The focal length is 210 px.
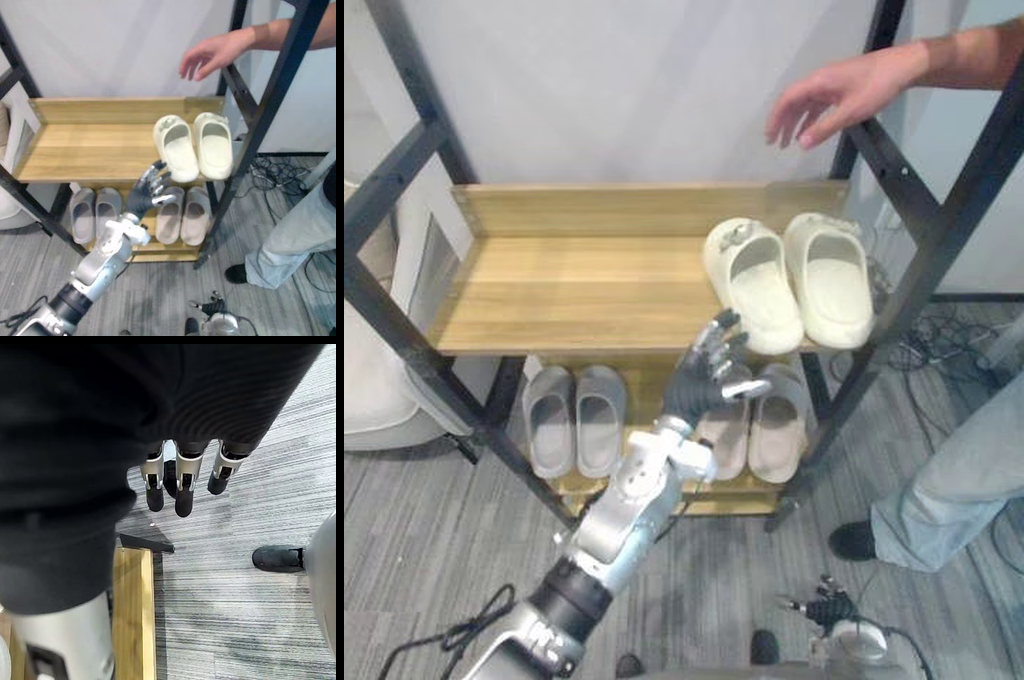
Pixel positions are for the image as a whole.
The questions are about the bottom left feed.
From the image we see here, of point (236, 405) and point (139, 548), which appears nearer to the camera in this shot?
point (236, 405)

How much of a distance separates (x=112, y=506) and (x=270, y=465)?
0.592 m

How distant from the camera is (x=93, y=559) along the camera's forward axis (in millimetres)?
79

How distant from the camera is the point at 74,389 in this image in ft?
0.154

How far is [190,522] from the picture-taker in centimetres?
63.2

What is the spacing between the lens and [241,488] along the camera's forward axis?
58.6 cm

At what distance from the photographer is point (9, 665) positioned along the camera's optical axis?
8.41 inches

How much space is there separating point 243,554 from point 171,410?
0.540 m

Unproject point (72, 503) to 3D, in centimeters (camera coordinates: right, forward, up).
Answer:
(-2.9, 6.3, 0.2)

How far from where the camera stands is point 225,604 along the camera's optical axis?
54.4 centimetres

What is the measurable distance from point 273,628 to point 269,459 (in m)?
0.426

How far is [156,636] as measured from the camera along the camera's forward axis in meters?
0.608

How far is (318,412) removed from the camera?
1.789ft

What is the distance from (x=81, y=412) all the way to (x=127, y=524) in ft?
2.298

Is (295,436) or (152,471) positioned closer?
(152,471)

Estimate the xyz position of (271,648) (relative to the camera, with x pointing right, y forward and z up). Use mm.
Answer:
(246, 483, -322)

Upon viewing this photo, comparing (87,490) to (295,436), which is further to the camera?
(295,436)

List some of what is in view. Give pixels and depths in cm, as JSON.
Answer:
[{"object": "floor", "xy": [288, 484], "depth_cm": 53.8}]
